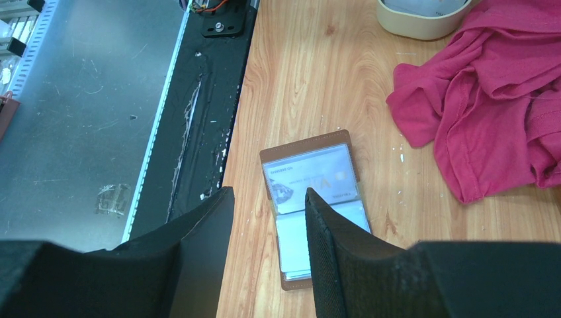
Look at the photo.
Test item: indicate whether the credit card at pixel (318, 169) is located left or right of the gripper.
Right.
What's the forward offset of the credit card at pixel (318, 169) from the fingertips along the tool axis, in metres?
0.106 metres.
